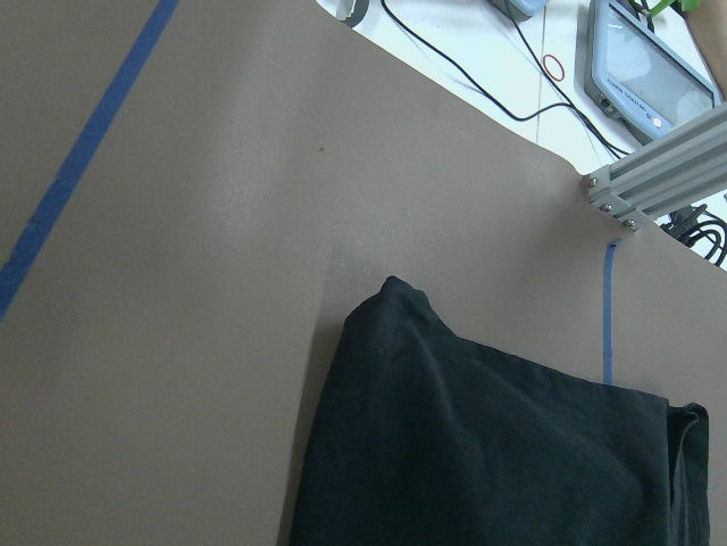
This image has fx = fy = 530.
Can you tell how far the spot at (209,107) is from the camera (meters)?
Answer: Estimated at 0.32 m.
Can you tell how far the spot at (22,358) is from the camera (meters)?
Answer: Estimated at 0.23 m.
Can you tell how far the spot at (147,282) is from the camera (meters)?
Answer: Estimated at 0.27 m.
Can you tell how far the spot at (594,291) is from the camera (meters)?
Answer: Estimated at 0.45 m.
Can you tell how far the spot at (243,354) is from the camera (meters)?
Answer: Estimated at 0.28 m.
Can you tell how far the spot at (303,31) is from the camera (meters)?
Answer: Estimated at 0.37 m.
